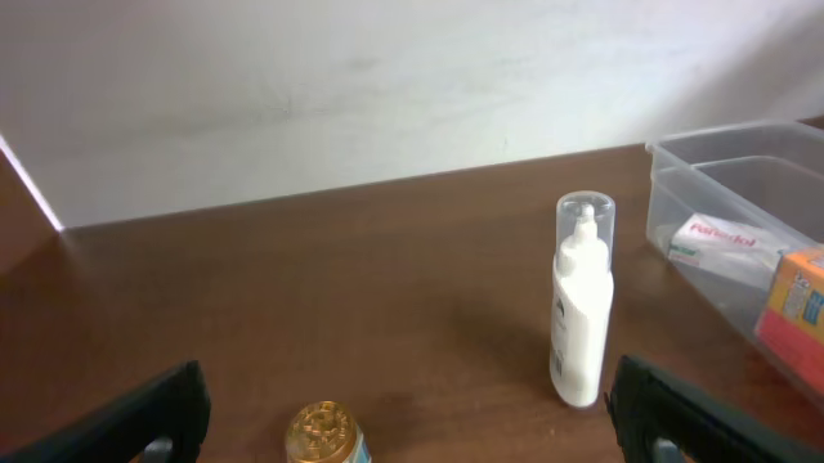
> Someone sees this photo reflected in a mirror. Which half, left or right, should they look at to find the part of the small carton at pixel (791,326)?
left
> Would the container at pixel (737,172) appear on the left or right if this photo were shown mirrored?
left
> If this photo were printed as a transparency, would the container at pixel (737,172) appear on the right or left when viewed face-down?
left
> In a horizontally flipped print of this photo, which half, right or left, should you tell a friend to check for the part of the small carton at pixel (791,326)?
left
